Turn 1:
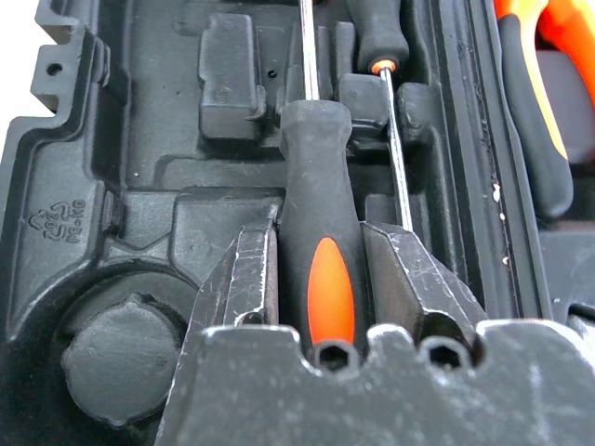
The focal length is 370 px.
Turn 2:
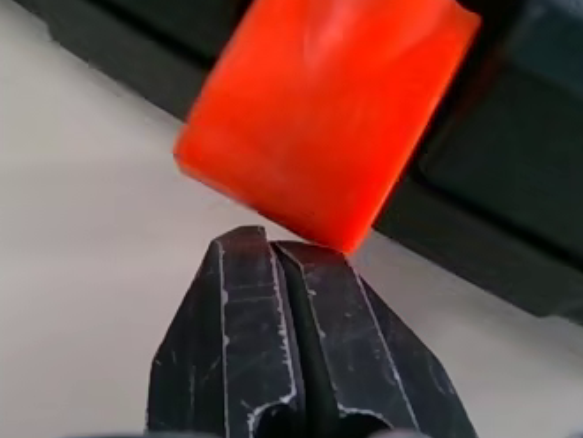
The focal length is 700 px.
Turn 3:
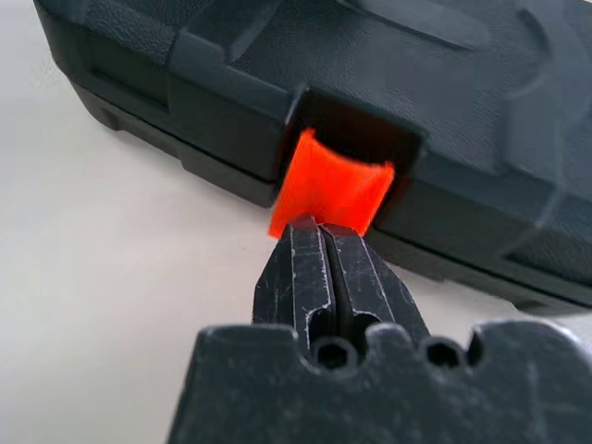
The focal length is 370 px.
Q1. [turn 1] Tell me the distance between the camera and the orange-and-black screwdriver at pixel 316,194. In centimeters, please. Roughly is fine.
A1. 9

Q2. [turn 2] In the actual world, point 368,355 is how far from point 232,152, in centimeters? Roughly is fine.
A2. 3

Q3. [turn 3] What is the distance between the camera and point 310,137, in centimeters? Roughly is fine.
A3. 10

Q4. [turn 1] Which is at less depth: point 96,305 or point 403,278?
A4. point 403,278

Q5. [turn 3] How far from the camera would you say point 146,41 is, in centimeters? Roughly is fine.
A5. 10

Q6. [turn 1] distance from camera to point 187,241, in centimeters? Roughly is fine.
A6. 11

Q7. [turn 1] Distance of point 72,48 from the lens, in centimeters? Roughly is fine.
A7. 12

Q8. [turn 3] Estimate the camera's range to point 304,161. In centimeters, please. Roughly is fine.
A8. 10

